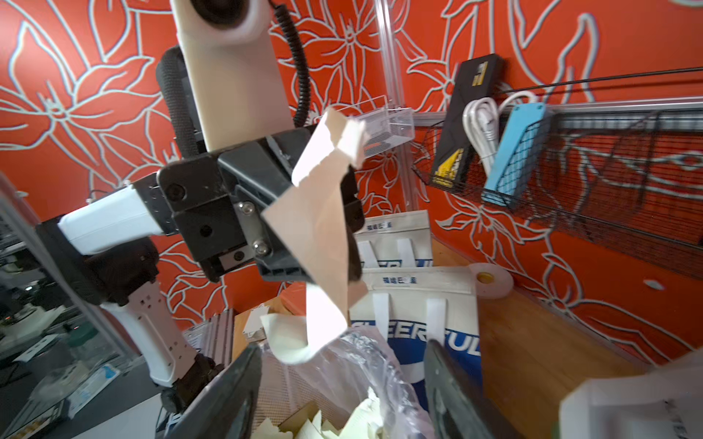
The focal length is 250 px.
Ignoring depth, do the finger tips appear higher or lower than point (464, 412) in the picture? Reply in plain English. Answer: The finger tips are higher in the picture.
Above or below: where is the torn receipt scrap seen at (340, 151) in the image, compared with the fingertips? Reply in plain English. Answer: The torn receipt scrap seen at (340, 151) appears above the fingertips in the image.
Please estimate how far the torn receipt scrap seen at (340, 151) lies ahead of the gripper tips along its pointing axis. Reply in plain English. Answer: Looking down the gripper's axis, the fingertips are behind the torn receipt scrap seen at (340, 151) by 0.7 centimetres.
